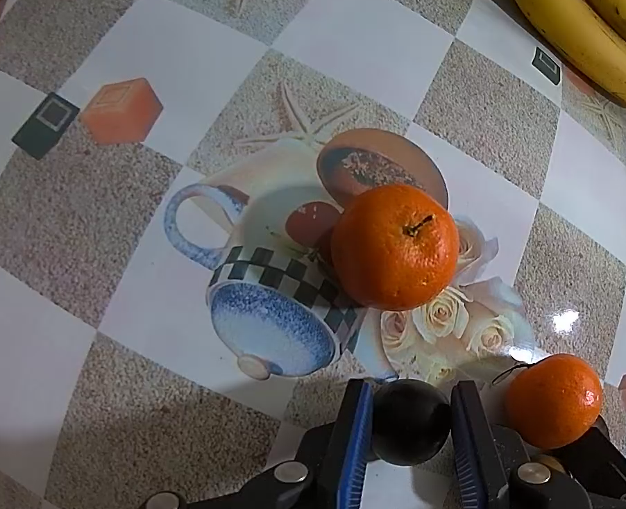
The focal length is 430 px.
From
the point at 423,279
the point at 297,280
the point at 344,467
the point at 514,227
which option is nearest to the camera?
the point at 344,467

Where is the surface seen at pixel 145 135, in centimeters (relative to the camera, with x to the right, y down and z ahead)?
(-6.2, -4.2, 14.1)

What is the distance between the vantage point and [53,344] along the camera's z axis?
4.68 inches

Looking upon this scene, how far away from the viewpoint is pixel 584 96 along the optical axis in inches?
7.81

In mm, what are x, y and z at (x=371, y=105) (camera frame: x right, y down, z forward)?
(21, -59, 162)

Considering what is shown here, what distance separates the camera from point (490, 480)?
6.7cm

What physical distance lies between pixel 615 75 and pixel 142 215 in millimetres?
253

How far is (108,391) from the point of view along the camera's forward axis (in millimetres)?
119

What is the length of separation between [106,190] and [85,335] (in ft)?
0.157

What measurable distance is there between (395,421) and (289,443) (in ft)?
0.119

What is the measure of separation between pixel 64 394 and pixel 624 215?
0.262 meters

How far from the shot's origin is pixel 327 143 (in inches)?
6.10

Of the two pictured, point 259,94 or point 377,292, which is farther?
point 259,94

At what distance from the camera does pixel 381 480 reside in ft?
0.424

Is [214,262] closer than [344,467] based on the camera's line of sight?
No

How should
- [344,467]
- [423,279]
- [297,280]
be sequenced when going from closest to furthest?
[344,467] < [423,279] < [297,280]

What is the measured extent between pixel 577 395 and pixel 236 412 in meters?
0.113

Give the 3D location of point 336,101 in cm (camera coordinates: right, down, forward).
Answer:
(0.7, -6.0, 15.9)

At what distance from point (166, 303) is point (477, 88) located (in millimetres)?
159

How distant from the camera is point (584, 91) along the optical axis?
0.200m

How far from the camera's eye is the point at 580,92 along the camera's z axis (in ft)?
0.651

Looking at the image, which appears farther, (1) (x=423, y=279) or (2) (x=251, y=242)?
(2) (x=251, y=242)

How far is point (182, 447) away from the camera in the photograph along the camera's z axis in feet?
0.394
